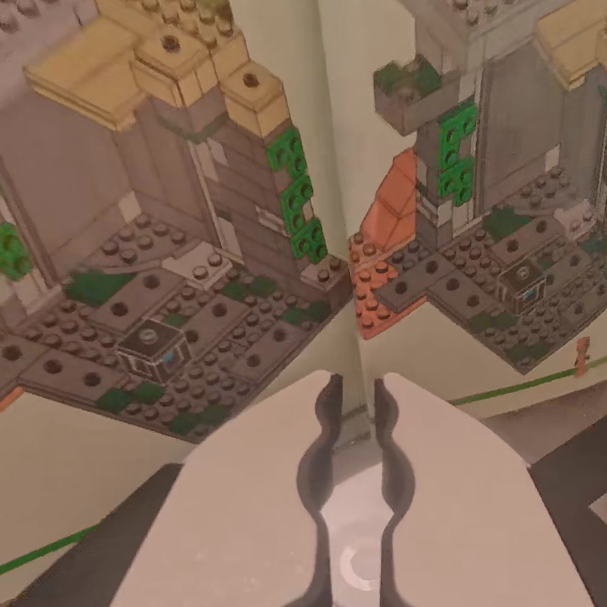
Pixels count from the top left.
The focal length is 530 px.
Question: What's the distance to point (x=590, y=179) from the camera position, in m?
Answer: 0.151

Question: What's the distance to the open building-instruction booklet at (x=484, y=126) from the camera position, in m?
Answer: 0.141

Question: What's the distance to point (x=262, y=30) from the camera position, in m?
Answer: 0.145

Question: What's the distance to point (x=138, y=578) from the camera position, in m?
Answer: 0.069

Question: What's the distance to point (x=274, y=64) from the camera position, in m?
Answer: 0.146

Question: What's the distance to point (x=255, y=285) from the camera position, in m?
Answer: 0.146

